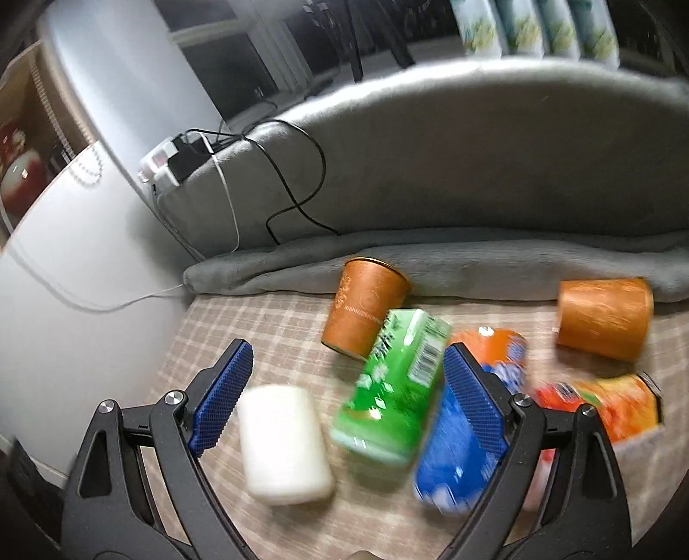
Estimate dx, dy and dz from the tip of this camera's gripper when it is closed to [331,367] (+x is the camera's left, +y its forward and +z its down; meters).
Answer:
(0.016, 0.134, 0.062)

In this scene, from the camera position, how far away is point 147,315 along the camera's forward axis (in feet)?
1.391

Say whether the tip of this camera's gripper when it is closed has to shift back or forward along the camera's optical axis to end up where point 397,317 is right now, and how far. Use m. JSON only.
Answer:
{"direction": "forward", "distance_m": 0.077}

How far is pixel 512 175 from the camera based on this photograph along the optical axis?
0.607ft

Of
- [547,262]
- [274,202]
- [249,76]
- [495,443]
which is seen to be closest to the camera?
[495,443]

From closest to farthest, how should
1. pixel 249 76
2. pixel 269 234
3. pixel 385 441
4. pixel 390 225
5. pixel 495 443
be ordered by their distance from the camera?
pixel 495 443 < pixel 385 441 < pixel 390 225 < pixel 269 234 < pixel 249 76

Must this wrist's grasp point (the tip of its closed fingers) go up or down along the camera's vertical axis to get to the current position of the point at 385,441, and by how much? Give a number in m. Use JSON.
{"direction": "down", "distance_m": 0.070}

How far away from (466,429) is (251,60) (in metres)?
1.118

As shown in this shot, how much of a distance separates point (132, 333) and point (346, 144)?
513mm

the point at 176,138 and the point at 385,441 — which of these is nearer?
the point at 385,441

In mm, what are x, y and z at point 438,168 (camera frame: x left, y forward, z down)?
(-81, 210, -91)

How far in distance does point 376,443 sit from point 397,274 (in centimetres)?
14.6

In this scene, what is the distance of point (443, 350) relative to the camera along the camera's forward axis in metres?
0.183

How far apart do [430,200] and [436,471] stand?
223 mm

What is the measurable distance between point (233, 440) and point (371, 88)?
0.383 m

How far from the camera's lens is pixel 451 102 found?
0.527 feet

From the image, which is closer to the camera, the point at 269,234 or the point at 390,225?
the point at 390,225

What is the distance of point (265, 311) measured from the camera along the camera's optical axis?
0.357 meters

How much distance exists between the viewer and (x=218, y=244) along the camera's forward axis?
43.2cm

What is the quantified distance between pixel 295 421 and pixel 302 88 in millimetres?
1032

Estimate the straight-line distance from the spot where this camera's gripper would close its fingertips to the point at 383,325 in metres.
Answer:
0.104

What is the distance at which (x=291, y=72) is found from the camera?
0.775 m

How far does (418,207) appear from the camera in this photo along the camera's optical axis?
0.822ft

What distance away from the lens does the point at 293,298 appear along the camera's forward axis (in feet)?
1.147

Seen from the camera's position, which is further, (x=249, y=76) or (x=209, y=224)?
(x=249, y=76)

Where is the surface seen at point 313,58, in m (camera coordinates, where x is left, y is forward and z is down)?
(0.125, 0.774, -0.825)

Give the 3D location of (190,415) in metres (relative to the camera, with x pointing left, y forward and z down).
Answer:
(0.048, 0.063, 0.044)
